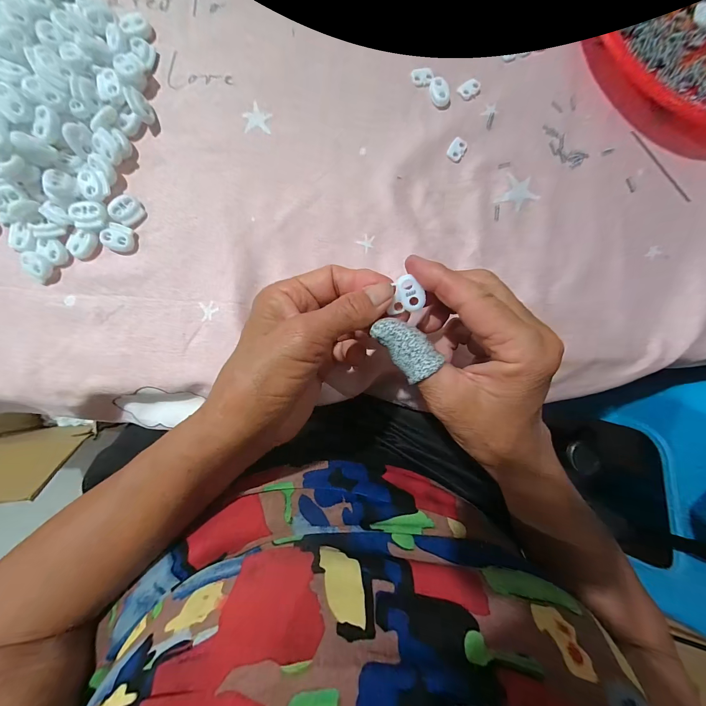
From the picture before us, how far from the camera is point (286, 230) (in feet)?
0.78

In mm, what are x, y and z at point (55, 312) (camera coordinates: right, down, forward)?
(-214, -29, 218)

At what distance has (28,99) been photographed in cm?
20.0

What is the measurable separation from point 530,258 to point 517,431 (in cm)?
16.2

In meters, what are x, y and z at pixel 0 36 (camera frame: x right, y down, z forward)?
(-0.235, -0.210, 0.201)

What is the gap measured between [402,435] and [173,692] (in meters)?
0.21

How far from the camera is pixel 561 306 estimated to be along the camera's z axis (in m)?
0.26

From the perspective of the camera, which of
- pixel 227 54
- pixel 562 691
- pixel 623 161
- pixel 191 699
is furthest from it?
pixel 623 161

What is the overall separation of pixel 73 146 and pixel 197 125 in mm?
86

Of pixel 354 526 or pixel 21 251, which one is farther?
pixel 21 251

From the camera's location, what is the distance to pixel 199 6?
0.23 metres

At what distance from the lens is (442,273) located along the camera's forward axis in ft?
0.54

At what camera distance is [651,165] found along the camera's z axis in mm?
267

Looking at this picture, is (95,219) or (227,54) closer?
(95,219)

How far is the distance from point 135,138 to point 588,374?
41.6cm

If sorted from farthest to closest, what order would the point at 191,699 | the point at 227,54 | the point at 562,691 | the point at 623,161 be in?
1. the point at 623,161
2. the point at 227,54
3. the point at 562,691
4. the point at 191,699

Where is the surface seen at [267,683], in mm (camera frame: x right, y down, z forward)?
(-32, 122, 112)

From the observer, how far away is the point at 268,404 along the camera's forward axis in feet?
0.50

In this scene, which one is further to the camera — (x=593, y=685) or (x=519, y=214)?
(x=519, y=214)

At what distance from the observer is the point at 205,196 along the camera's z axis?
231 mm

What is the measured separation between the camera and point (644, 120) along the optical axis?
0.882ft

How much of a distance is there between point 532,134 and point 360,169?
0.15 meters

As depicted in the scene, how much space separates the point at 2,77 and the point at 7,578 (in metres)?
0.31
